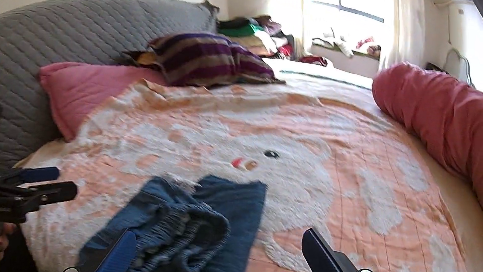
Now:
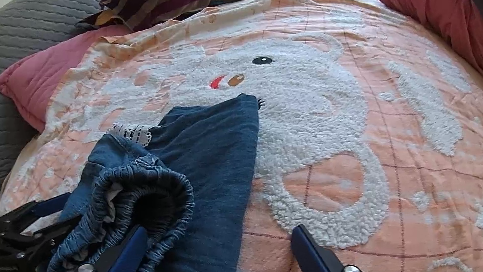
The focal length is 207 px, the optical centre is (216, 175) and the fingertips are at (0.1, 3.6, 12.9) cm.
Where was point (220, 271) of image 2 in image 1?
out of view
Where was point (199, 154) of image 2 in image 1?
[228, 210]
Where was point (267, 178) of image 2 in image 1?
[264, 232]
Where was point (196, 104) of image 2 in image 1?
[222, 175]
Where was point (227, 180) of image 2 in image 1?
[245, 228]
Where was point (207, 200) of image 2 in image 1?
[232, 236]
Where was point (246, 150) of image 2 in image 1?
[257, 215]
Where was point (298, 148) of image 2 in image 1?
[284, 219]
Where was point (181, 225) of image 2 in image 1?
[221, 244]
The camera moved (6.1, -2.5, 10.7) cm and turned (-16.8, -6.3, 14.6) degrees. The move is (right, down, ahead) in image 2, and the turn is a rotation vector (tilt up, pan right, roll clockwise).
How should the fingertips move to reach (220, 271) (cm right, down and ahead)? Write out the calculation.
Match in image 1: out of view, so can't triangulate
Estimated depth ≈ 11.5 cm
Right of the camera ≈ 0.2 cm
Down from the camera ≈ 5.8 cm
Offset = (right, down, depth) − fingertips = (0.2, 5.8, 11.5) − (0.1, 3.6, 12.9) = (0.1, 2.2, -1.4) cm
Would the fingertips close on that exact spot? maybe
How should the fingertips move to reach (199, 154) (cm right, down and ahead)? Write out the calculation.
Match in image 1: (228, 210)
Lens distortion: small
With the camera's turn undone = (228, 210) rotated by (16.8, 6.3, -14.6) degrees = (252, 142)
Disparity in x = 252 − 199 = 53 px
Pixels from centre = 252 − 216 = 36 px
Depth = (focal length × move right − pixels from centre × move ahead) ÷ disparity = (207 × 6.1 − 36 × 10.7) ÷ 53 = (1262.7 − 385.2) ÷ 53 = 877.5 ÷ 53 = 16.6 cm
Right of the camera = (x − centre x) × depth ÷ focal length = (199 − 216) × 16.6 ÷ 207 = -1.4 cm
Down from the camera = (y − centre y) × depth ÷ focal length = (154 − 175) × 16.6 ÷ 207 = -1.7 cm
Offset = (right, down, depth) − fingertips = (-1.4, -1.7, 16.6) − (0.1, 3.6, 12.9) = (-1.5, -5.3, 3.7) cm
Would the fingertips close on that exact spot? no
